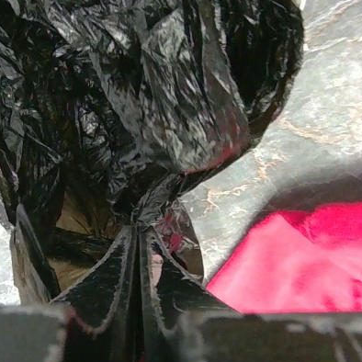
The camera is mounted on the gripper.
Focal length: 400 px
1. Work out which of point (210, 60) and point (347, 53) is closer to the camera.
point (210, 60)
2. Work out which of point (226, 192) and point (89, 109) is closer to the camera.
point (89, 109)
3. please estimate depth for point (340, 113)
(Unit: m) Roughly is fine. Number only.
0.19
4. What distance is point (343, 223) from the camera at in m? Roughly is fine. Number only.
0.18
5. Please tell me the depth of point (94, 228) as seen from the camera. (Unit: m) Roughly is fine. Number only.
0.17
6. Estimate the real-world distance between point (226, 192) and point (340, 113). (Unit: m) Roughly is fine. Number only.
0.07
